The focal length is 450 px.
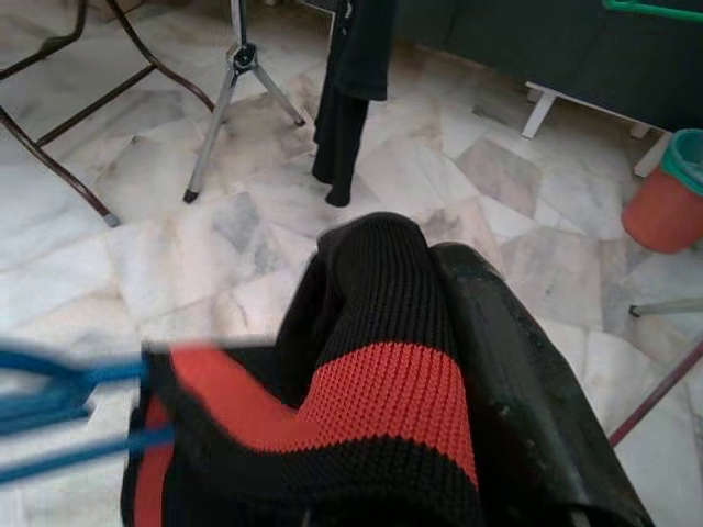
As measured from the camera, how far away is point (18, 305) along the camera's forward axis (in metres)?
0.860

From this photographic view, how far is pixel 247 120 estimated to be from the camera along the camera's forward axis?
1285mm

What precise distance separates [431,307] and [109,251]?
1044 millimetres

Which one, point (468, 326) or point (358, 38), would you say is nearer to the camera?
point (468, 326)

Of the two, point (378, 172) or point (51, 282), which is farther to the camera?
point (378, 172)

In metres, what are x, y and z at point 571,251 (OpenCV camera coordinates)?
(0.580, -0.017, 1.177)

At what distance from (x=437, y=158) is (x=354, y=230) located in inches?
51.03

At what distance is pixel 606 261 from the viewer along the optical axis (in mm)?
1178

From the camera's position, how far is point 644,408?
0.800 metres

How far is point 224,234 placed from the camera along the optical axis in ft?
3.388

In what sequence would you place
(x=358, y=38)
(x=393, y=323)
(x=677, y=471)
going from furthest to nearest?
(x=677, y=471) → (x=358, y=38) → (x=393, y=323)

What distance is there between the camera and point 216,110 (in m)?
1.012

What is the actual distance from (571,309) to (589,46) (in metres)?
0.681

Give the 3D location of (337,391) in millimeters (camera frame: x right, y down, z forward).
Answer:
(-2, 19, 63)

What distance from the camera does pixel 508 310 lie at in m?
0.070

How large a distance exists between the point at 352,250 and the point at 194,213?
1.049 metres

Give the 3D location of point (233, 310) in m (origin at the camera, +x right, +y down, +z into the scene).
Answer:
(-0.254, 0.109, 0.926)

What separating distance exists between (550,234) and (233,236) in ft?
2.749

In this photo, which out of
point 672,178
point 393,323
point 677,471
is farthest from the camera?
point 672,178

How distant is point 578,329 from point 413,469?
1107 millimetres

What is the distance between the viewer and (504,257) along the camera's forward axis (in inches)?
44.43

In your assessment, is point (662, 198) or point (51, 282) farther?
point (662, 198)

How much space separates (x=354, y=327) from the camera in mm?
66
